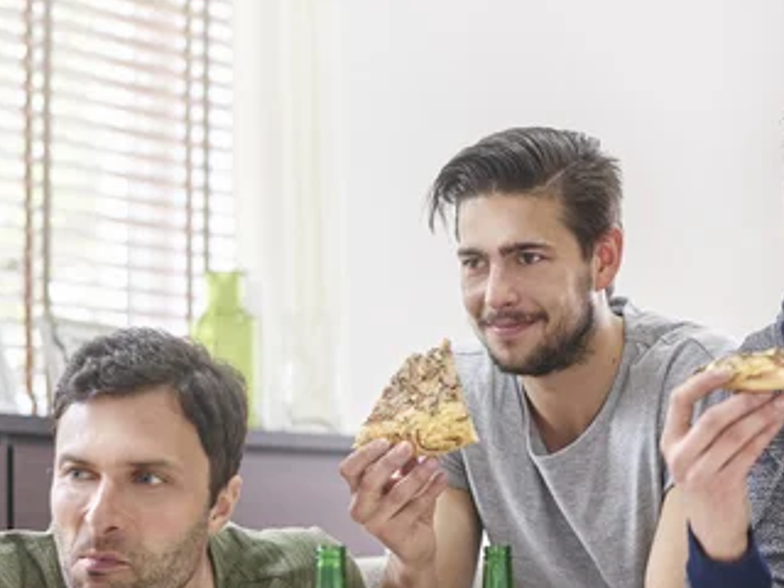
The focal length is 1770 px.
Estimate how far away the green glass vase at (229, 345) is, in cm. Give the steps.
Endpoints: (208, 272), (255, 424)
Physical size ≈ 34.9 cm
Size in pixels = √((255 - 208)² + (424 - 272)²) = 159 px
Depth = focal length · physical size / size in pixels = 1770 · 34.9 / 159 = 388.5 cm
